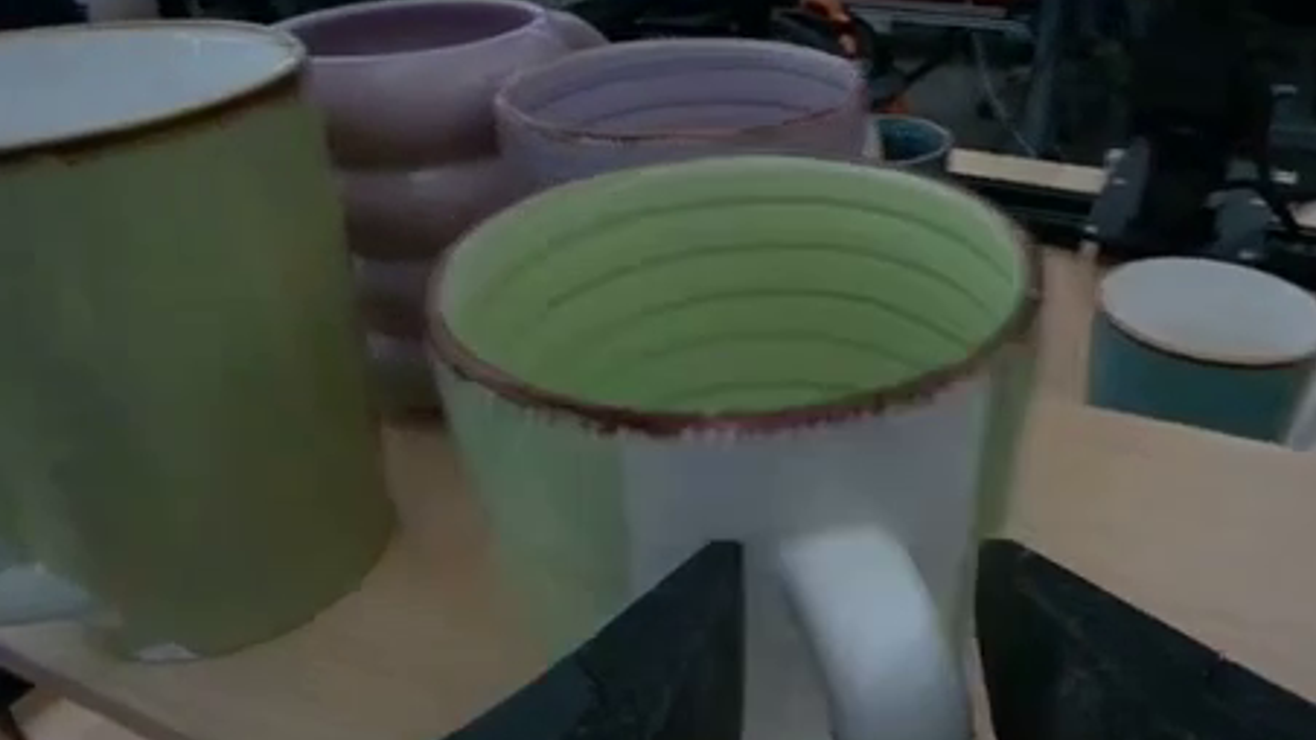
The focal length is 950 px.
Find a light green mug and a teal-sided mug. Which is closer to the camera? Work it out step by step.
Light green mug: at (103, 333), depth ≈ 16.4 cm
Teal-sided mug: at (1224, 353), depth ≈ 37.9 cm
Depths: 16.4 < 37.9
Closer: light green mug
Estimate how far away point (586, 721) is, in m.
0.065
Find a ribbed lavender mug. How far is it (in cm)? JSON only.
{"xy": [674, 97], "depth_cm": 26.4}
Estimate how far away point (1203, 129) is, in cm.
65.5
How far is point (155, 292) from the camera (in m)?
0.166
